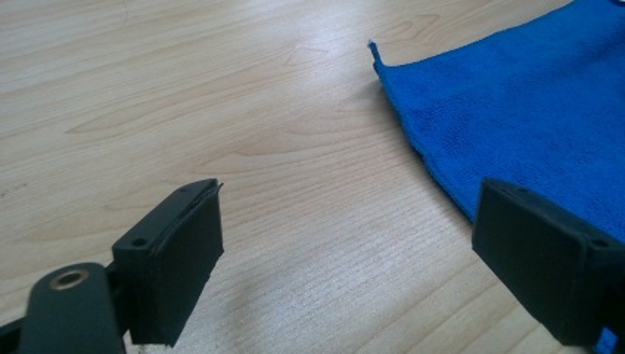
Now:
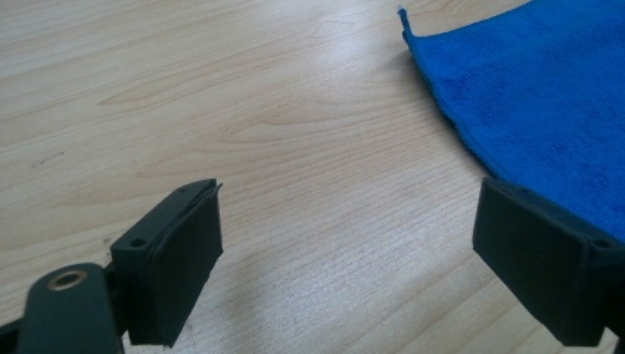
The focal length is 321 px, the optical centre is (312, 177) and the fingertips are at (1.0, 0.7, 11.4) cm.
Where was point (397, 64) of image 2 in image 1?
[368, 93]
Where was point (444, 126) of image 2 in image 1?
[412, 157]
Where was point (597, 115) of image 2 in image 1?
[556, 146]
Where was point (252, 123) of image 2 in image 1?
[224, 153]
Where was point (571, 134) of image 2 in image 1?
[531, 166]
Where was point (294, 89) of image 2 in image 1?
[267, 118]
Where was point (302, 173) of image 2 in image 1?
[273, 205]
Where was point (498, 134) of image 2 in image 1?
[464, 166]
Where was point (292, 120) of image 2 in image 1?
[264, 150]
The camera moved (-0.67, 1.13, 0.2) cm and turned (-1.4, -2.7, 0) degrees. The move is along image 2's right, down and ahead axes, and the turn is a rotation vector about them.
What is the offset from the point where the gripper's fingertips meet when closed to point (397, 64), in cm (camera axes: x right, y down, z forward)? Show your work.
Same point in image 1: (368, 93)
Lens distortion: small
With the camera's turn undone = (368, 93) rotated by (1.4, 2.7, 0) degrees = (384, 84)
Parallax in y = 84 - 64 = 20 px
Pixels from centre = 84 - 177 = -93 px
Depth = (focal length * move down - pixels from centre * move ahead) / parallax = (321 * 1.13 - (-93) * 0.2) / 20 = (362.73 - (-18.6)) / 20 = 381.33 / 20 = 19.1 cm
Right of the camera = (x - centre x) * depth / focal length = (397 - 312) * 19.1 / 321 = 5.1 cm
Down from the camera = (y - centre y) * depth / focal length = (64 - 177) * 19.1 / 321 = -6.7 cm
From the fingertips = (right, down, depth) - fingertips = (5.1, -6.7, 19.1) - (1.0, 0.7, 11.4) = (4.1, -7.4, 7.7) cm
Between the fingers? no
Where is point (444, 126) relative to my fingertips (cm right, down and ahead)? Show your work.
Same point in image 1: (412, 157)
Lens distortion: small
With the camera's turn undone = (412, 157) rotated by (1.4, 2.7, 0) degrees = (429, 149)
Parallax in y = 149 - 126 = 23 px
Pixels from centre = 149 - 177 = -28 px
Depth = (focal length * move down - pixels from centre * move ahead) / parallax = (321 * 1.13 - (-28) * 0.2) / 23 = (362.73 - (-5.6)) / 23 = 368.33 / 23 = 16.0 cm
Right of the camera = (x - centre x) * depth / focal length = (444 - 312) * 16.0 / 321 = 6.6 cm
Down from the camera = (y - centre y) * depth / focal length = (126 - 177) * 16.0 / 321 = -2.5 cm
From the fingertips = (right, down, depth) - fingertips = (6.6, -2.5, 16.0) - (1.0, 0.7, 11.4) = (5.6, -3.2, 4.6) cm
Between the fingers? no
